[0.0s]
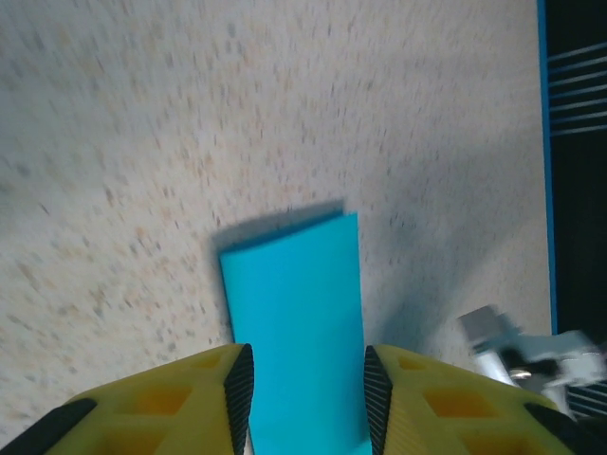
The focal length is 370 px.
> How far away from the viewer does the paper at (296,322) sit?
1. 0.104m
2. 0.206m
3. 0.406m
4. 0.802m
2
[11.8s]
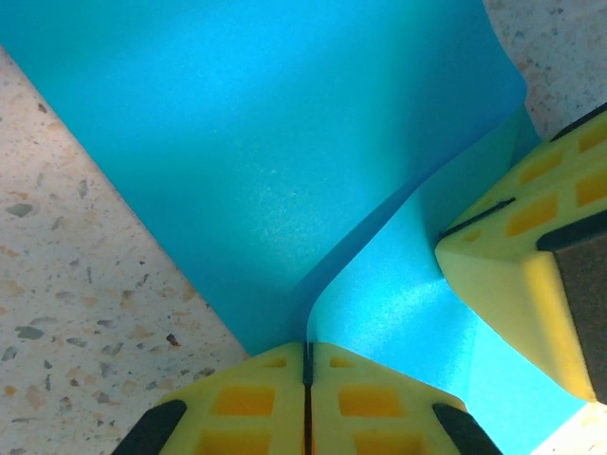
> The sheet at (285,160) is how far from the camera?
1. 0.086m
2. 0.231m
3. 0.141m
1
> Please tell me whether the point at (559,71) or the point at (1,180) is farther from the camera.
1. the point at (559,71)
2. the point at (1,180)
1
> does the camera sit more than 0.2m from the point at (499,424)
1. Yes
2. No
2
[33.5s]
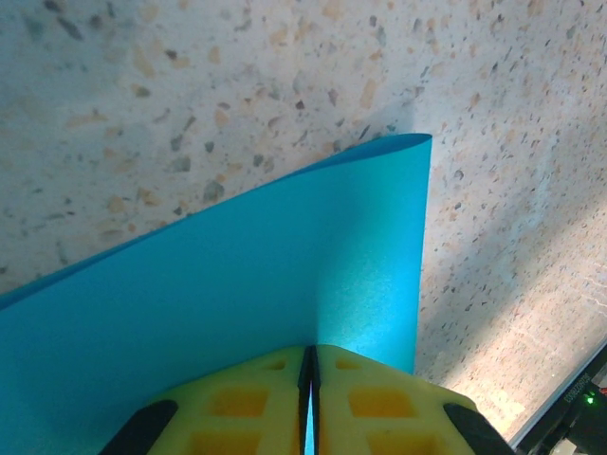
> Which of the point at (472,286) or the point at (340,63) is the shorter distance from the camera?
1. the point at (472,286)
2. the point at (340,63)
2
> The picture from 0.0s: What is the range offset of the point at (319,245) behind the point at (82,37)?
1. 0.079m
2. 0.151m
1
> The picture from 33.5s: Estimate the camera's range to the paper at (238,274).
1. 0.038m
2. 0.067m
2
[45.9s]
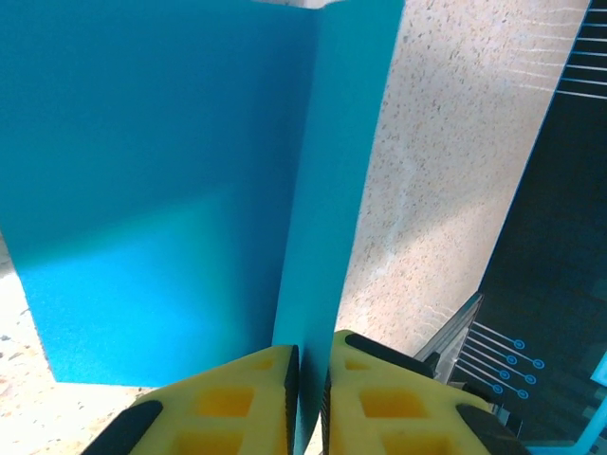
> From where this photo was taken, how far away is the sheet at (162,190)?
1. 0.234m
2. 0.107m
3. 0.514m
2
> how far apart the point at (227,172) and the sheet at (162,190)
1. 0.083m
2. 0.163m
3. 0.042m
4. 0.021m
4
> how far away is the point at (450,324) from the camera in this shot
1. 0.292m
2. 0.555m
2
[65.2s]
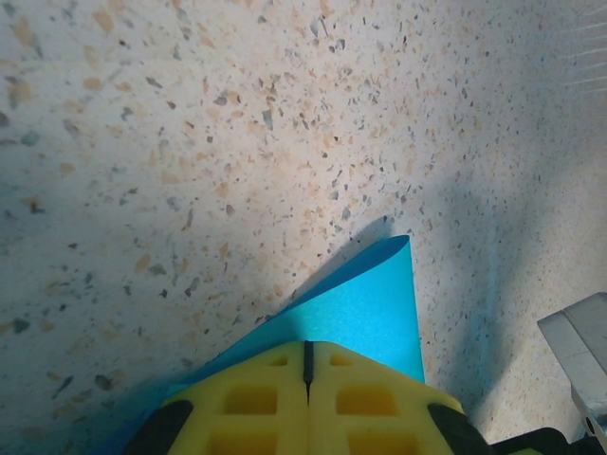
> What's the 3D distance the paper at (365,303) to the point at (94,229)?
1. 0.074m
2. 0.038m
1
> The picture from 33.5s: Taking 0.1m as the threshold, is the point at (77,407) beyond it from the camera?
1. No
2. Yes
1
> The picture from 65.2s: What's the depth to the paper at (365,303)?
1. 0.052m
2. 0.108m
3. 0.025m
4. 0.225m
2
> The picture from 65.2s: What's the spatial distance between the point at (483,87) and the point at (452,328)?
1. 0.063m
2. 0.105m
2
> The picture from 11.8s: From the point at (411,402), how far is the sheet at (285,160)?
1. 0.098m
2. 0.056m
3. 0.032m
2
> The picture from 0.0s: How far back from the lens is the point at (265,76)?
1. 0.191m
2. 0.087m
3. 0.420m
1
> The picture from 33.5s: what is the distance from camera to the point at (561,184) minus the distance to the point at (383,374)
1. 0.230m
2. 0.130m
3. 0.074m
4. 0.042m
3
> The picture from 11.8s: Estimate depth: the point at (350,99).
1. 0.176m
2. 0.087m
2
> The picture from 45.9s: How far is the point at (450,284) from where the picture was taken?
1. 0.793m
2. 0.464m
2
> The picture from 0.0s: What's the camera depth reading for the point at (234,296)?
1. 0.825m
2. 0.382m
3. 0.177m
3
